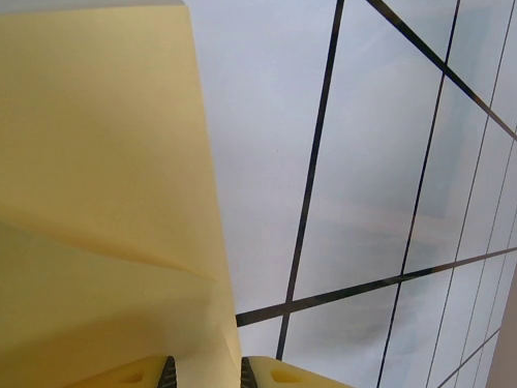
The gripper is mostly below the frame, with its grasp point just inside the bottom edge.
Measured from the camera, the yellow paper at 49,242 is 7 centimetres away.
In the photo, the yellow paper at 49,242 is found to the left of the gripper.
The vertical component of the yellow paper at 49,242's offset from the gripper axis, in the wrist image, is 4 centimetres up.
